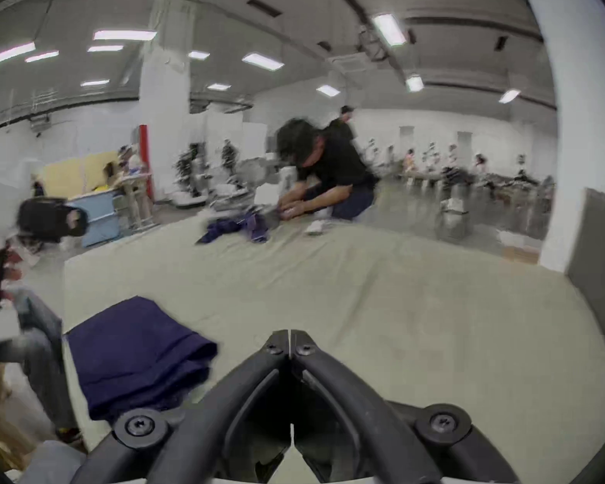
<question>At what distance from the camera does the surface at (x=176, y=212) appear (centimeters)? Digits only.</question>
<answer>334.1</answer>
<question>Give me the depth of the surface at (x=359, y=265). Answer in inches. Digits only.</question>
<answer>25.9</answer>
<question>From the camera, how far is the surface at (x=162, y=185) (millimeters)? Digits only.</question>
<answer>3808</answer>
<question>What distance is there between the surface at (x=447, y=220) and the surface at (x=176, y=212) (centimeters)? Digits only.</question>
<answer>417.1</answer>
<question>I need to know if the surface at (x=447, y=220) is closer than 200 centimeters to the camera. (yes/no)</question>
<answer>No</answer>
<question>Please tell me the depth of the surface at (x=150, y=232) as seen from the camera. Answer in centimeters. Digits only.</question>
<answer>97.1</answer>
